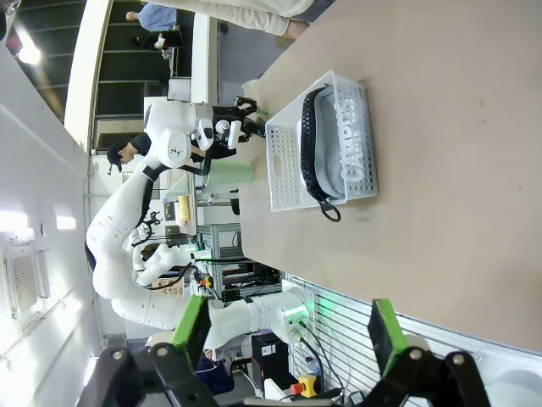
Now find how far pixel (433, 57) is from the grey pouch at (327, 140).
A) 38cm
B) 12cm
C) 22cm
D) 7cm
C

What's farther from the viewpoint: pixel (433, 57) or the grey pouch at (327, 140)?
A) pixel (433, 57)
B) the grey pouch at (327, 140)
B

Estimate depth: pixel (102, 316).
A) 41cm
B) 399cm
C) 186cm
D) 87cm
B

i need the depth for pixel (288, 172)
A) 156cm
B) 75cm
B

What's the as-the-crow-flies distance from pixel (102, 316) to pixel (344, 35)?
A) 472cm
B) 2423cm
C) 1405cm
D) 814cm
A

